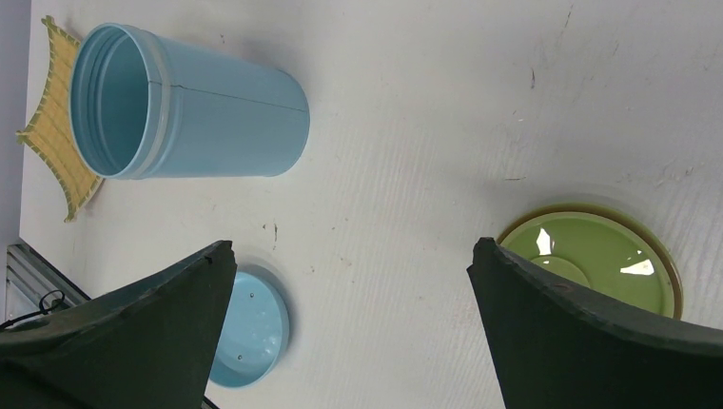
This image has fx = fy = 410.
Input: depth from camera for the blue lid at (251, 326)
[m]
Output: 0.420 m
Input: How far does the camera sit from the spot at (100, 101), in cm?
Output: 31.3 cm
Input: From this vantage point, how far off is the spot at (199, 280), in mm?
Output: 115 mm
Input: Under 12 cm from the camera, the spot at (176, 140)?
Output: no
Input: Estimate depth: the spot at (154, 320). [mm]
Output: 89 mm
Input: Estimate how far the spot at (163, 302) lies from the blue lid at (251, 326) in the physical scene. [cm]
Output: 35.0 cm
